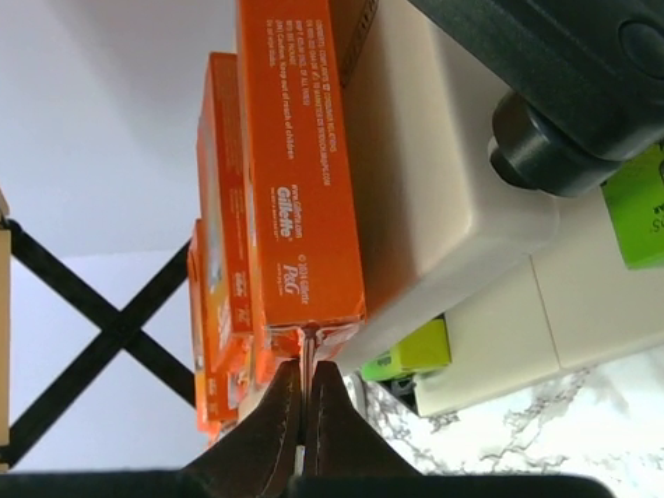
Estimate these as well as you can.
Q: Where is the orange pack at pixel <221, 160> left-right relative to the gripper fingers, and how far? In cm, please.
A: 5.6 cm left to line up with the orange pack at pixel <221, 160>.
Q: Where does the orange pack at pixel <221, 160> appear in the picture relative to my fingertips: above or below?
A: In the picture, the orange pack at pixel <221, 160> is above the fingertips.
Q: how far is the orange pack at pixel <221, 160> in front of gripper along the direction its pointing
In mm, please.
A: Around 178 mm forward.
